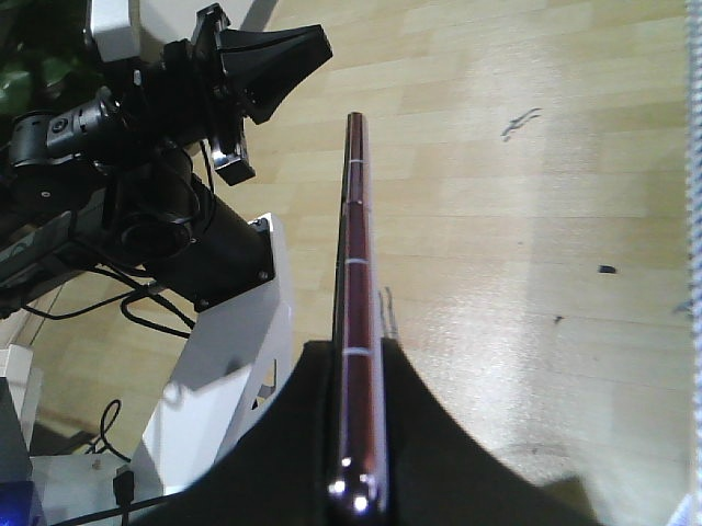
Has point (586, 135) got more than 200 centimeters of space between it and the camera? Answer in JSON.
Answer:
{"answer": false}
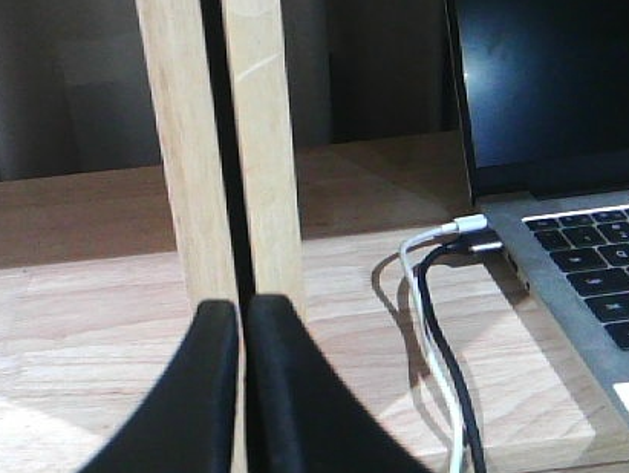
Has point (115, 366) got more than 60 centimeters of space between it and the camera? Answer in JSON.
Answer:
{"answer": false}
